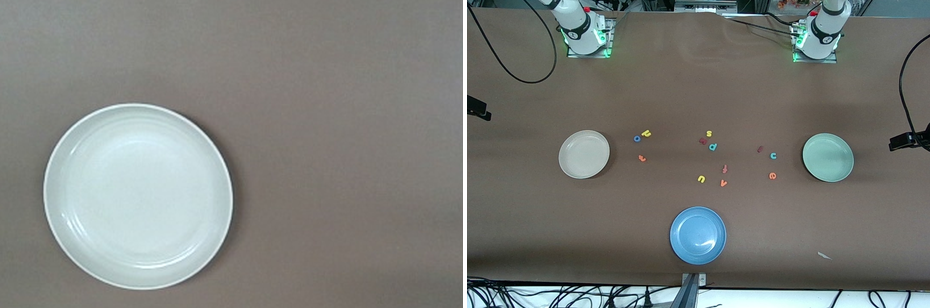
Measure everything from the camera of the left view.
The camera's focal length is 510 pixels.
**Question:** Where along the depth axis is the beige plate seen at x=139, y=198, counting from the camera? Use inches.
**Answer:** Close to 21.7 in.

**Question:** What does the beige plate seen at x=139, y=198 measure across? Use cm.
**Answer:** 20.0 cm, roughly.

